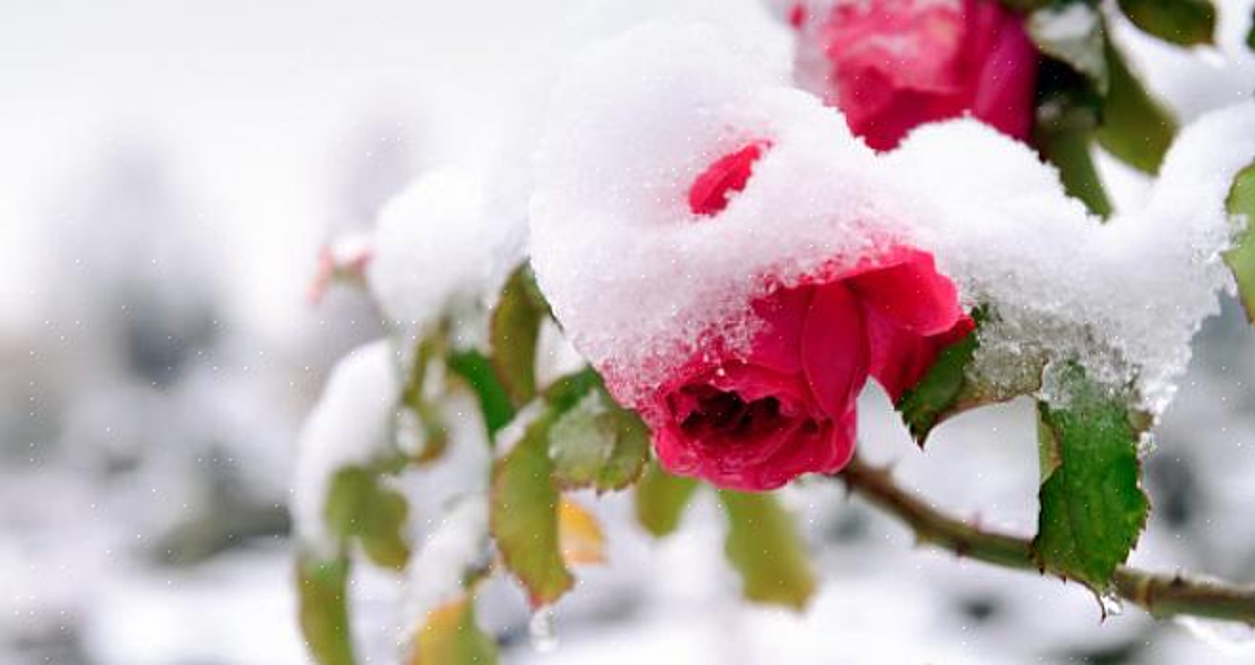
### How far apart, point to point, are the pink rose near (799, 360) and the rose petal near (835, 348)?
8 millimetres

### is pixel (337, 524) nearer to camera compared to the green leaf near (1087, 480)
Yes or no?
No

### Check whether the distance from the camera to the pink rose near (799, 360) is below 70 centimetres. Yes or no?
Yes

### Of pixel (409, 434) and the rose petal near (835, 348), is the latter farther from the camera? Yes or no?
No

